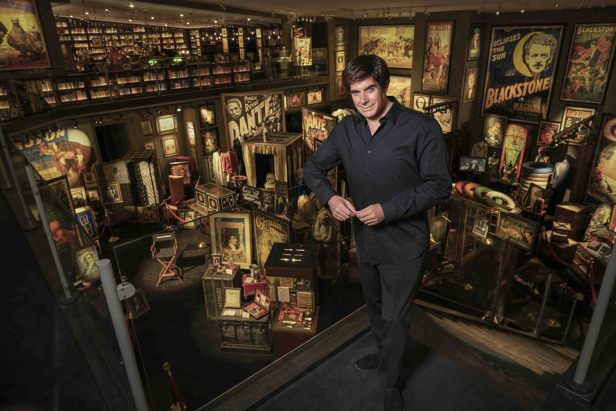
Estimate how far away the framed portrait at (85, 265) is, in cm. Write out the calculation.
Opposite edges: (88, 245), (88, 281)
Real size ~ 23.0 cm
Size in pixels = 281 - 245 = 36 px
Focal length ~ 380 px
Depth = focal length * real size / size in pixels = 380 * 23.0 / 36 = 242.8 cm
